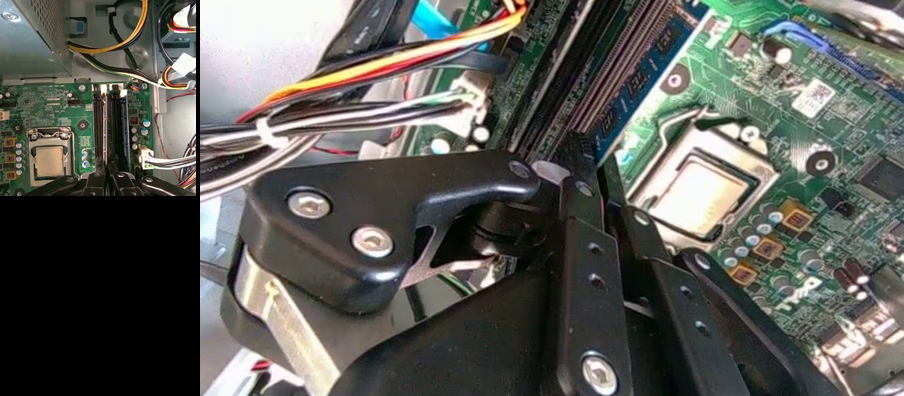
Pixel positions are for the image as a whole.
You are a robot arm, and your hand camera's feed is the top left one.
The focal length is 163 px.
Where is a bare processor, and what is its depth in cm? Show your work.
Position in the image: (49, 161)
Opposite edges: (49, 147), (50, 176)
Size in the image = sqrt((50 - 49)^2 + (176 - 147)^2) = 29 px
Real size: about 3.3 cm
Depth = focal length * real size / size in the image = 163 * 3.3 / 29 = 18.5 cm
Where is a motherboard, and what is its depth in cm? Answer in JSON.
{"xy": [47, 106], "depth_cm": 18.8}
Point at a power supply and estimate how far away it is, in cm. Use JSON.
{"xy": [14, 40], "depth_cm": 8.3}
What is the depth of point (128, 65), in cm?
20.2
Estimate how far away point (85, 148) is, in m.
0.187
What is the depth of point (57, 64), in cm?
13.7
